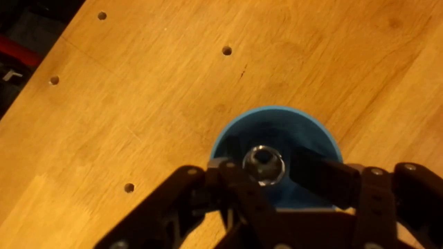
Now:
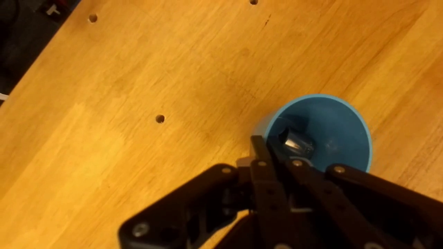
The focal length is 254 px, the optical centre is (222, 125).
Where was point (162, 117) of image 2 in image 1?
[131, 185]
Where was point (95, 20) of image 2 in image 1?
[56, 82]
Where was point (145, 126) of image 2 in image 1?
[113, 197]
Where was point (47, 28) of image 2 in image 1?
[9, 91]
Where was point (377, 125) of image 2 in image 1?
hidden
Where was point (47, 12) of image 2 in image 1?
[4, 78]
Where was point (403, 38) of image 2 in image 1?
[399, 82]
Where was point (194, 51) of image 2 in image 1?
[164, 109]
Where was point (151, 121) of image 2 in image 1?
[119, 191]
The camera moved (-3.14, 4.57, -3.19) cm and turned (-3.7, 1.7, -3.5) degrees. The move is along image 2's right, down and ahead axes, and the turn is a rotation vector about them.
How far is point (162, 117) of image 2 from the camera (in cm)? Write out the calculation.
Match in image 1: (131, 185)
Lens distortion: small
Without the rotation = (131, 185) rotated by (3.7, -1.7, 3.5) degrees = (121, 163)
Parallax in y = 163 - 117 = 46 px
Pixels from centre = 163 - 125 = 38 px
Depth = (focal length * move down - pixels from centre * move ahead) / parallax = (254 * 4.57 - 38 * (-3.19)) / 46 = (1160.78 - (-121.22)) / 46 = 1282 / 46 = 27.9 cm
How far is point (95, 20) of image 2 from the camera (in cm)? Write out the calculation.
Match in image 1: (56, 82)
Lens distortion: small
Without the rotation = (56, 82) rotated by (3.7, -1.7, 3.5) degrees = (46, 53)
Parallax in x = 46 - 95 = -49 px
Pixels from centre = 46 - 222 = -176 px
Depth = (focal length * move right - pixels from centre * move ahead) / parallax = (254 * (-3.14) - (-176) * (-3.19)) / (-49) = (-797.56 - 561.44) / (-49) = -1359 / (-49) = 27.7 cm
